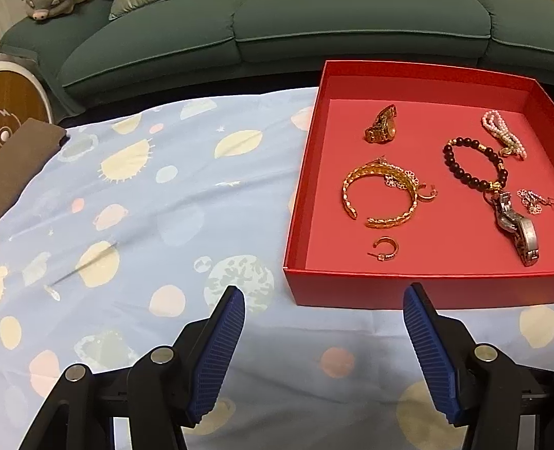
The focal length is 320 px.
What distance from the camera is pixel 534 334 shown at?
0.147m

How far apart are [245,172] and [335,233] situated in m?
0.104

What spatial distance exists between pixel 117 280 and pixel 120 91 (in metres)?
0.949

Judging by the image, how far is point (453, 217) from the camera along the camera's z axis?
0.215 m

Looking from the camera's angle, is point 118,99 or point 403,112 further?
point 118,99

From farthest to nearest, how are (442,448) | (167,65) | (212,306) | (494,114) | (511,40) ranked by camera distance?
(167,65) > (511,40) > (494,114) > (212,306) > (442,448)

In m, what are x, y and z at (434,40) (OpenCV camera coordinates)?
(0.391, -0.478, 0.648)

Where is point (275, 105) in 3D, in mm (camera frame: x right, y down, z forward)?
(-4, -134, 342)

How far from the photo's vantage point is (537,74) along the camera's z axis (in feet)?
2.076

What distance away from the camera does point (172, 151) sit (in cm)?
32.4

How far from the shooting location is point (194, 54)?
0.789 m

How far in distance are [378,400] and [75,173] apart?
39.8 cm

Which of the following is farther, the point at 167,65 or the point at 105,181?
the point at 167,65

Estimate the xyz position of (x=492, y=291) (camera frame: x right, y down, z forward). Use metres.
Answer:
(0.124, 0.041, 0.153)

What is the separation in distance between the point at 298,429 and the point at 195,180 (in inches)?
8.77

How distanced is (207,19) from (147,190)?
71.4cm

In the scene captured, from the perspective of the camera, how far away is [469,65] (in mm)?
716

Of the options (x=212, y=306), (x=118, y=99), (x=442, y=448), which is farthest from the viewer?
(x=118, y=99)

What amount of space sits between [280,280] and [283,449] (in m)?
0.110

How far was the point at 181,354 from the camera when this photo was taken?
0.262ft

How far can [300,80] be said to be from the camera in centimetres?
91.4

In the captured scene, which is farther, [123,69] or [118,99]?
[118,99]

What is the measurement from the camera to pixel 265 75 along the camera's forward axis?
0.893 metres
